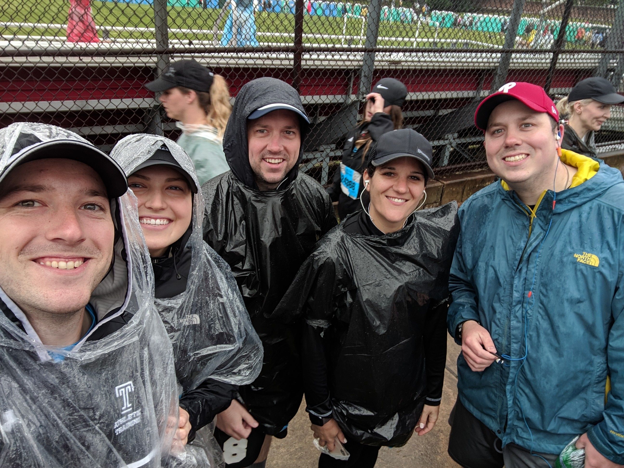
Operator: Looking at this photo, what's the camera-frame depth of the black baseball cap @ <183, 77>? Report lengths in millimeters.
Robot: 1936 millimeters
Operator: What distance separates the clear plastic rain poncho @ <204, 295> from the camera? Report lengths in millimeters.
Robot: 1198 millimeters
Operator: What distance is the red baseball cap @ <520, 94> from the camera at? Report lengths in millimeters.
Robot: 1244 millimeters
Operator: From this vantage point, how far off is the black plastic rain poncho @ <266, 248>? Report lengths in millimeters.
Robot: 1391 millimeters
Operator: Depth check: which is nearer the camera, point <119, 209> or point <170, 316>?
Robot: Point <119, 209>
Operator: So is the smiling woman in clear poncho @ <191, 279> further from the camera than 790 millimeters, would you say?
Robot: Yes
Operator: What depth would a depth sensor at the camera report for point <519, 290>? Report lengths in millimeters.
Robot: 1264 millimeters
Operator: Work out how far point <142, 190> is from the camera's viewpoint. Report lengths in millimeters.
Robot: 1165 millimeters
